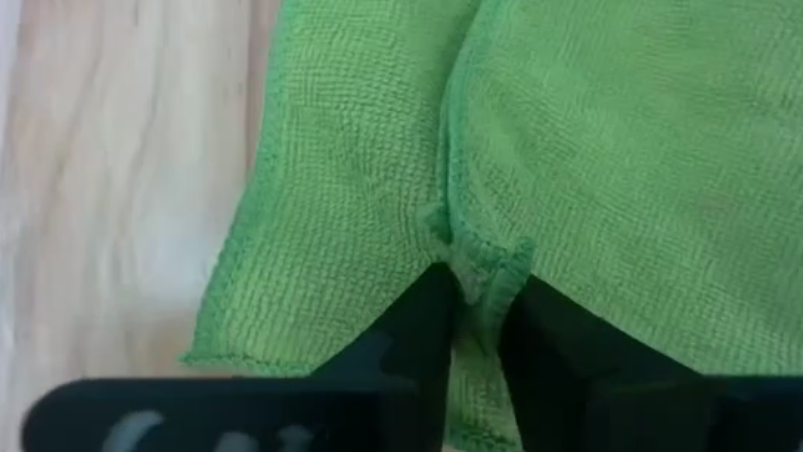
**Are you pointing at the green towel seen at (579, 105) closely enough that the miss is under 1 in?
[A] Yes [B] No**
[B]

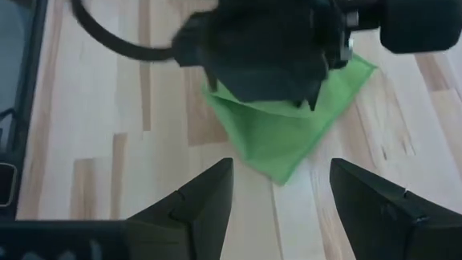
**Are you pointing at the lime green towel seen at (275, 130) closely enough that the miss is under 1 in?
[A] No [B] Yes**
[A]

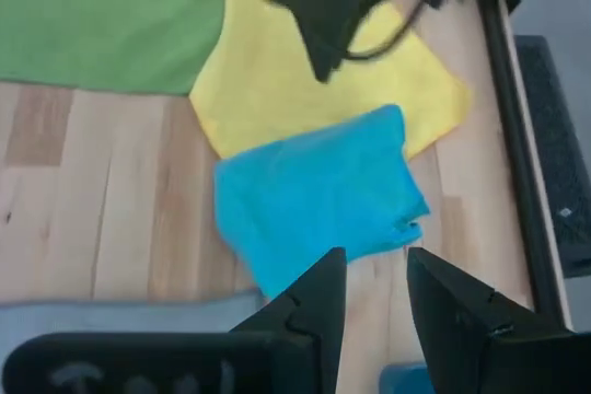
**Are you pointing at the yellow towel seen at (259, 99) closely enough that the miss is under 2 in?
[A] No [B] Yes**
[A]

